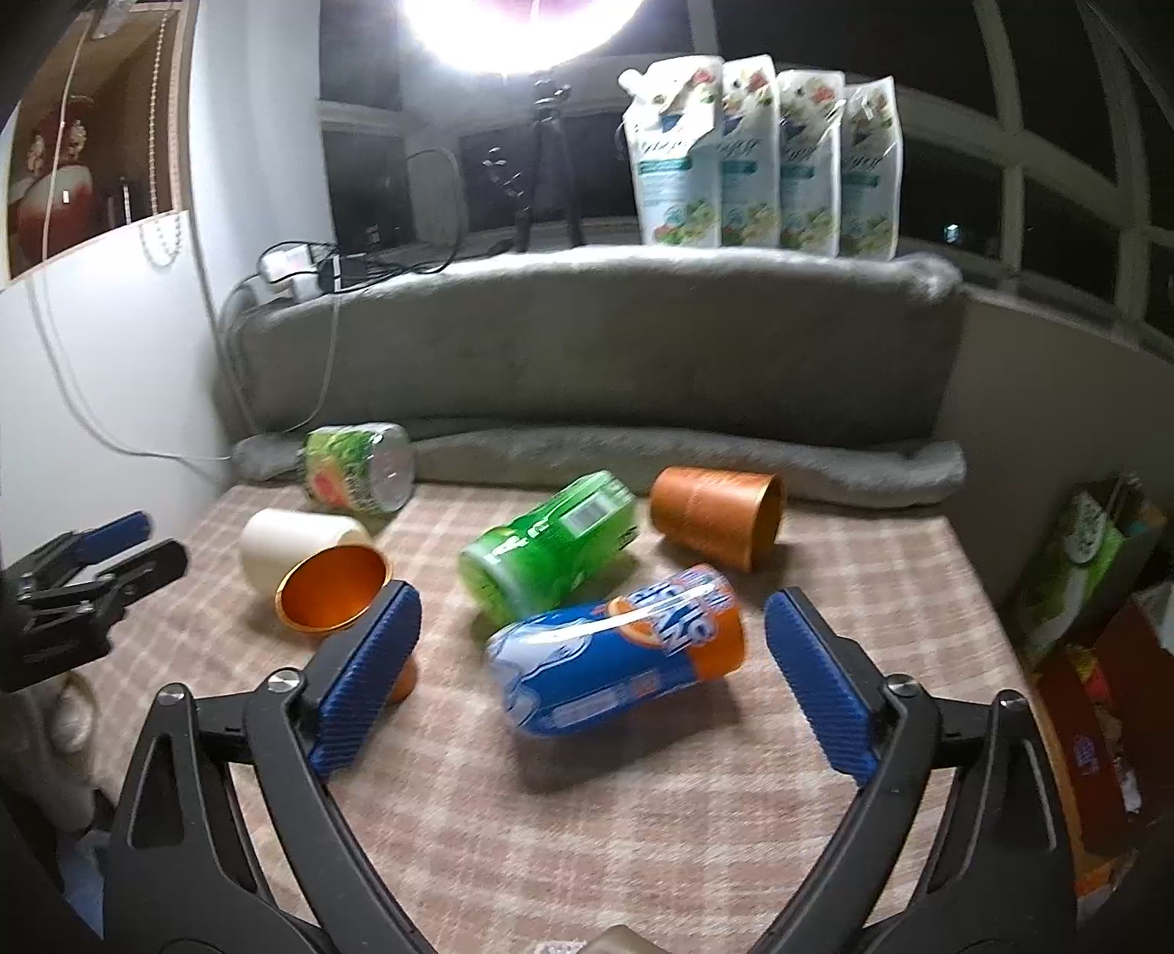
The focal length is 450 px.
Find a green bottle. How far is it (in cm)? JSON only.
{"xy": [519, 571], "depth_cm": 25.6}
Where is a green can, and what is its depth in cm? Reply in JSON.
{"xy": [360, 468], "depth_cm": 35.7}
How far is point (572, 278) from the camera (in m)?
0.359
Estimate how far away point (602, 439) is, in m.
0.396
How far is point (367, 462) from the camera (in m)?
0.359
